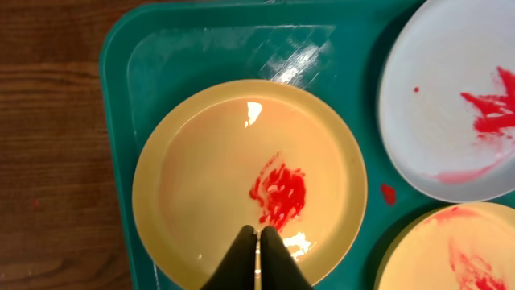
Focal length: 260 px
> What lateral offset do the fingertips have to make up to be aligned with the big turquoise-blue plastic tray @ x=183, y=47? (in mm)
left by 59 millimetres
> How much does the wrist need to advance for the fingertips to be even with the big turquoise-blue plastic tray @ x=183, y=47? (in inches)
5.8 inches
